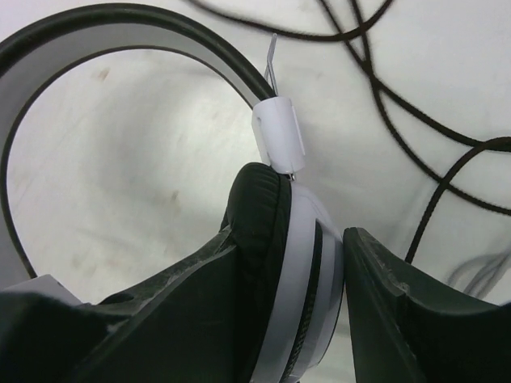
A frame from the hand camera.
Prompt: If the goal is alignment with the ear cup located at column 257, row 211, is the correct sideways move for the gripper right or left?
Response: left

Prompt: In this gripper-camera shot, is the black-and-white headset positioned more than 6 centimeters from the fingertips, measured point to point?
Response: no

